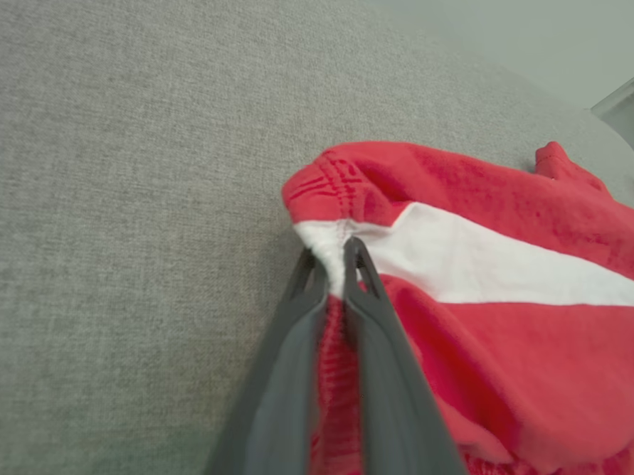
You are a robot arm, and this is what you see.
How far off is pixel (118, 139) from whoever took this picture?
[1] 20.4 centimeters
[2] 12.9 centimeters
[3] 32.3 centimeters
[2] 12.9 centimeters
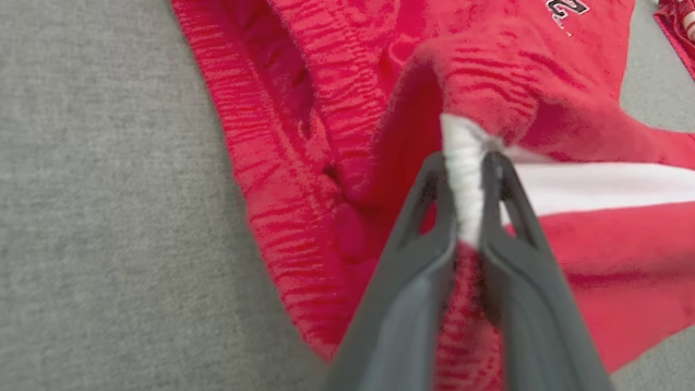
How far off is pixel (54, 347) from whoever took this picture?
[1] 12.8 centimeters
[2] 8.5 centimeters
[1] 12.8 centimeters
